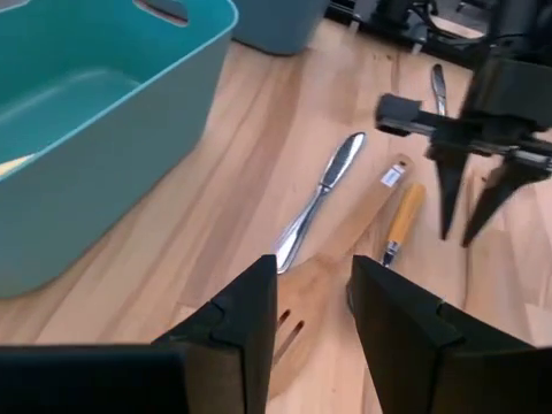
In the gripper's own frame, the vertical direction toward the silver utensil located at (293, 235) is down.
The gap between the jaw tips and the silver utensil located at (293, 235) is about 20.0 centimetres.
